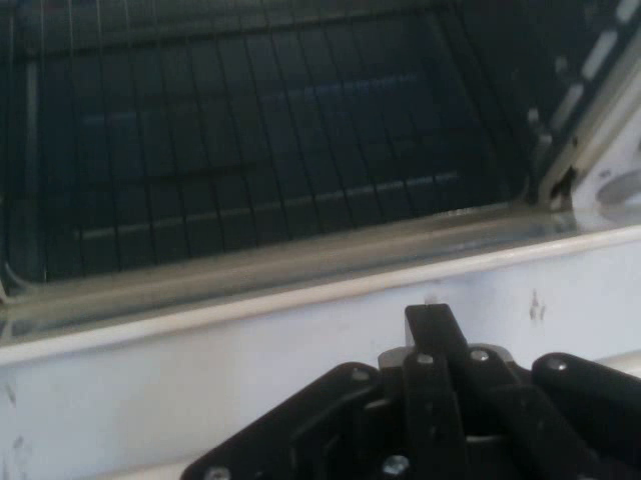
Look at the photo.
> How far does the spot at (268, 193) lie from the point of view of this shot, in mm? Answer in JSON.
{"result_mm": 471}
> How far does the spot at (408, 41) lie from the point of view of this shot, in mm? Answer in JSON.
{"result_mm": 551}
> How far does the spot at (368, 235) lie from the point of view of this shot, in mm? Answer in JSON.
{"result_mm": 443}
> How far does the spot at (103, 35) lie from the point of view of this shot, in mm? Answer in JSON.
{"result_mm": 536}
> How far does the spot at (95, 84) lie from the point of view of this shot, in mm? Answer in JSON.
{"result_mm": 510}
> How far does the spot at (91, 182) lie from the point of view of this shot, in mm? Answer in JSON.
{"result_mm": 466}
